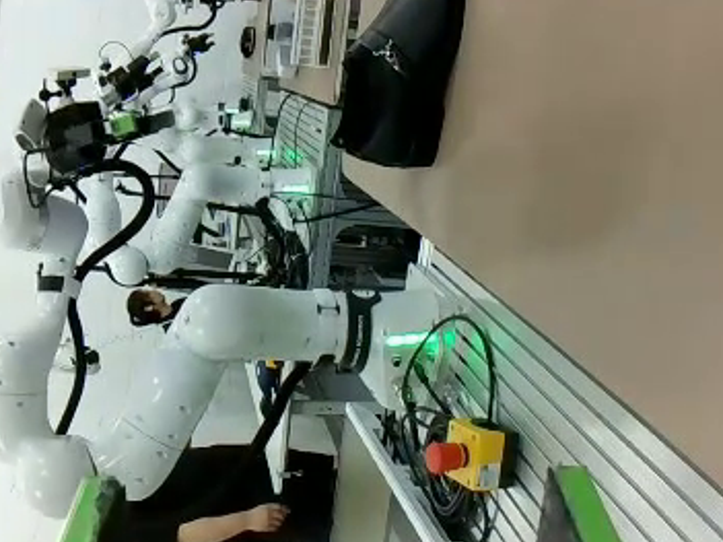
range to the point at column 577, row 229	53.8 centimetres
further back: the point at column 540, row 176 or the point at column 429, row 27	the point at column 429, row 27
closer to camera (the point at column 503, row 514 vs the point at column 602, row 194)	the point at column 602, row 194
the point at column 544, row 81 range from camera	59.1 centimetres
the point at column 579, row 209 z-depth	53.6 centimetres
